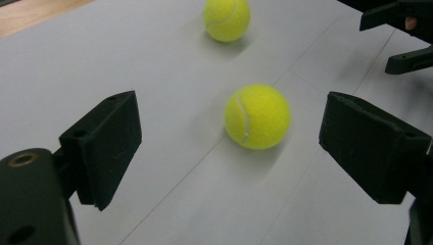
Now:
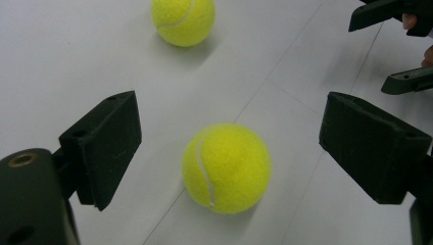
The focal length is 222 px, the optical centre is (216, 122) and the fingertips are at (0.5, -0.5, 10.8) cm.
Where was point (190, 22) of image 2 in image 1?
[232, 21]
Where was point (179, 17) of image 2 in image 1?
[224, 17]
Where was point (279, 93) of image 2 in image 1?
[299, 80]
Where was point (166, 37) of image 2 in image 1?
[213, 33]
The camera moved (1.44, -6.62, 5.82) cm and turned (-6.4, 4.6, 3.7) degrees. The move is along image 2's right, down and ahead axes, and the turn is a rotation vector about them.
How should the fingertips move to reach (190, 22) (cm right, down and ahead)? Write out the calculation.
In image 1: (232, 21)
Lens distortion: small
With the camera's turn undone = (232, 21) rotated by (6.4, -4.6, -3.7) degrees = (207, -11)
Disparity in y = -11 − 22 = -33 px
Pixels from centre = -11 − 122 = -133 px
Depth = (focal length × move down − pixels from centre × move ahead) ÷ disparity = (222 × (-6.62) − (-133) × 5.82) ÷ (-33) = (-1469.64 − (-774.06)) ÷ (-33) = -695.58 ÷ (-33) = 21.1 cm
Right of the camera = (x − centre x) × depth ÷ focal length = (190 − 216) × 21.1 ÷ 222 = -2.5 cm
Down from the camera = (y − centre y) × depth ÷ focal length = (22 − 122) × 21.1 ÷ 222 = -9.5 cm
Offset = (right, down, depth) − fingertips = (-2.5, -9.5, 21.1) − (0.5, -0.5, 10.8) = (-3.0, -9.0, 10.3) cm
Is that point where the fingertips would close? no
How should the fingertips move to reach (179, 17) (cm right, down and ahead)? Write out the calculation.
In image 1: (224, 17)
Lens distortion: small
With the camera's turn undone = (224, 17) rotated by (6.4, -4.6, -3.7) degrees = (198, -15)
Disparity in y = -15 − 17 = -32 px
Pixels from centre = -15 − 122 = -137 px
Depth = (focal length × move down − pixels from centre × move ahead) ÷ disparity = (222 × (-6.62) − (-137) × 5.82) ÷ (-32) = (-1469.64 − (-797.34)) ÷ (-32) = -672.3 ÷ (-32) = 21.0 cm
Right of the camera = (x − centre x) × depth ÷ focal length = (179 − 216) × 21.0 ÷ 222 = -3.5 cm
Down from the camera = (y − centre y) × depth ÷ focal length = (17 − 122) × 21.0 ÷ 222 = -9.9 cm
Offset = (right, down, depth) − fingertips = (-3.5, -9.9, 21.0) − (0.5, -0.5, 10.8) = (-4.0, -9.4, 10.2) cm
Is that point where the fingertips would close? no
